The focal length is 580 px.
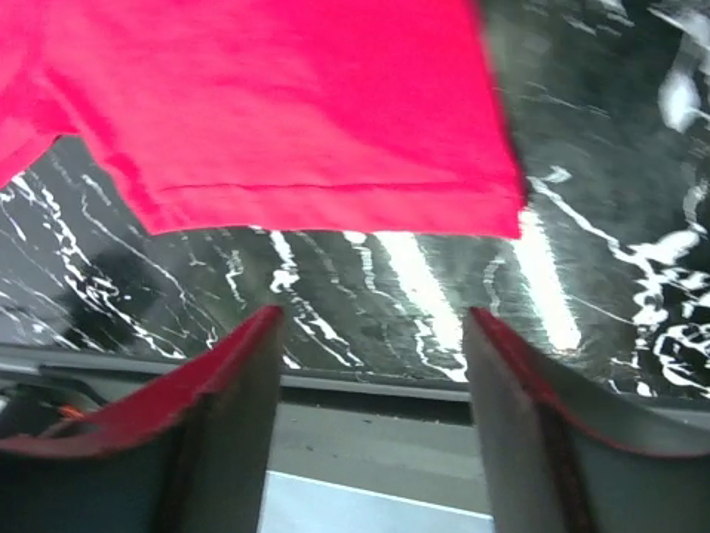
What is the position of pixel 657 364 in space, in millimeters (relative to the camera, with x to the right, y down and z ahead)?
(118, 39, 223)

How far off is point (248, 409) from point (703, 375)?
190 mm

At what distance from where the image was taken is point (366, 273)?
250 millimetres

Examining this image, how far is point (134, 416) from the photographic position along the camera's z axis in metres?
0.08

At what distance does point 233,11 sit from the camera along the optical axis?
0.17 meters

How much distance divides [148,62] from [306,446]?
0.32 meters

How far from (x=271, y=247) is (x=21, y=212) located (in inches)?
6.47

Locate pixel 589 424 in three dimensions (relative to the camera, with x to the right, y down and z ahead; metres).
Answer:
(0.030, 0.020, 0.074)

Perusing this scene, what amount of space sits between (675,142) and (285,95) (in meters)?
0.12

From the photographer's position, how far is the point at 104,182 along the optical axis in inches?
10.74

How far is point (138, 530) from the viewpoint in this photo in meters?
0.06

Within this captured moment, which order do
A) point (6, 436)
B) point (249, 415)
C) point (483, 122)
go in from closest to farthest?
1. point (249, 415)
2. point (483, 122)
3. point (6, 436)

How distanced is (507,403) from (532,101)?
0.10 meters

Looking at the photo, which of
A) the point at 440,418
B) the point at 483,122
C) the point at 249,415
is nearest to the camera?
the point at 249,415

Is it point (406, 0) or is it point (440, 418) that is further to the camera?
point (440, 418)

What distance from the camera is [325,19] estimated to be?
0.16m

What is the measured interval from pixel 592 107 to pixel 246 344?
0.11m

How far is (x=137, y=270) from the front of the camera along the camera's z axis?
1.079 ft

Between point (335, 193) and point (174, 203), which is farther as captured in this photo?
point (174, 203)

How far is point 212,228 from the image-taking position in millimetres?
268

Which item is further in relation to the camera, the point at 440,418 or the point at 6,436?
the point at 6,436

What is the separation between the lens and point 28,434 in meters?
0.56

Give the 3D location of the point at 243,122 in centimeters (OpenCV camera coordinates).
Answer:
(-3.9, -5.1, 20.4)
